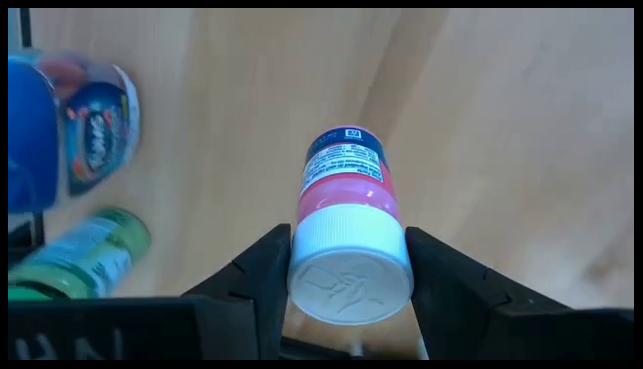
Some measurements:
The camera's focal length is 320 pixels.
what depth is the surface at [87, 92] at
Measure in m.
0.151 m
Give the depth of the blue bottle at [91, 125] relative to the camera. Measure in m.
0.154 m
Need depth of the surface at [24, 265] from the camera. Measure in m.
0.178 m
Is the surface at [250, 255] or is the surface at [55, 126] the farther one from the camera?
the surface at [55, 126]
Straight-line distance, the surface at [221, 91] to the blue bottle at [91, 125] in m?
0.070 m
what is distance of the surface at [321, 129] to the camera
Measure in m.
0.205 m
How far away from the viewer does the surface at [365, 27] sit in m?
0.180 m
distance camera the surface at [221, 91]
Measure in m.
0.193 m
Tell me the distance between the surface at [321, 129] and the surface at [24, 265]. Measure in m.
0.188 m
